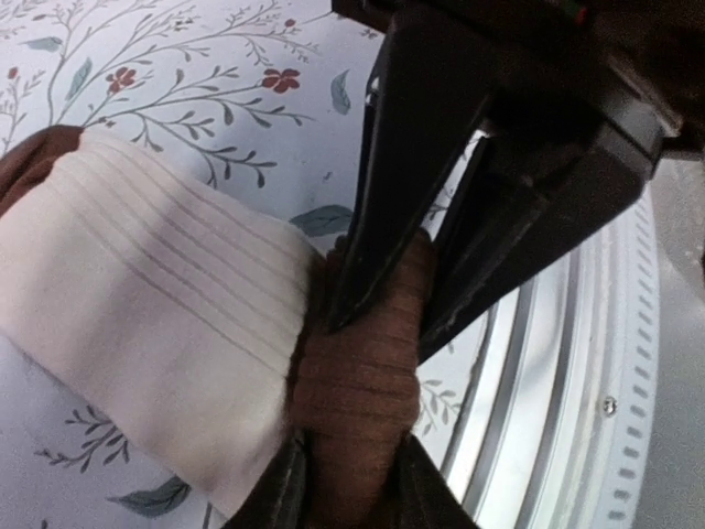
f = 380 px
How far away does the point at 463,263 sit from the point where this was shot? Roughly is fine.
Approximately 9 cm
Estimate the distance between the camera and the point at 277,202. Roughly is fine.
Approximately 13 cm
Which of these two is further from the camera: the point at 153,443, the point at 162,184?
The point at 162,184
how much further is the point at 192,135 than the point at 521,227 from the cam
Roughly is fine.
Approximately 6 cm
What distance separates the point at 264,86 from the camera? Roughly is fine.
Approximately 15 cm
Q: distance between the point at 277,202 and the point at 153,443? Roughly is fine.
Approximately 9 cm
